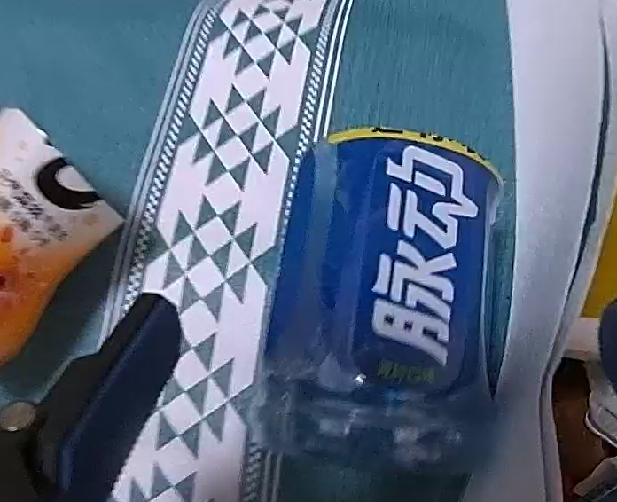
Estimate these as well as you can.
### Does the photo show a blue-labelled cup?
Yes

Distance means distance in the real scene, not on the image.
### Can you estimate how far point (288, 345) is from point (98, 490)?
Around 2.5 inches

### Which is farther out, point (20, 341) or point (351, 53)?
Point (351, 53)

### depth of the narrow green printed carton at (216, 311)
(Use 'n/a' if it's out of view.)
n/a

